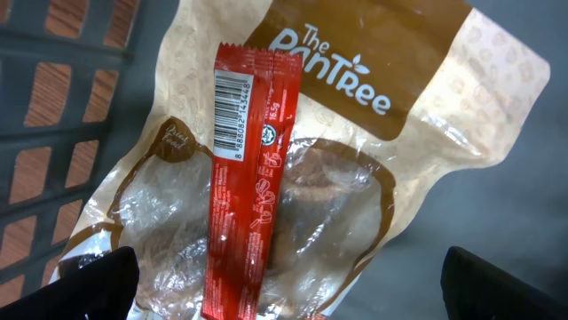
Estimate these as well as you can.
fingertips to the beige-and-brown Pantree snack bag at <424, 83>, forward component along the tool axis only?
0.044 metres
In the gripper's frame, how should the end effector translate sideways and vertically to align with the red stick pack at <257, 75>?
left: 0.009 metres / up: 0.054 metres
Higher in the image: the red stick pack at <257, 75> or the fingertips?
the red stick pack at <257, 75>
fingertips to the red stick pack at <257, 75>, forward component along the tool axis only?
0.036 metres
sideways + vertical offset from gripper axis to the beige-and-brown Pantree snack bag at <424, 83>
right: 0.055 metres / up: 0.050 metres
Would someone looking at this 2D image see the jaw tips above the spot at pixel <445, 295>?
yes
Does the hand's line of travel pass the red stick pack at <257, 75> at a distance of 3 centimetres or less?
no
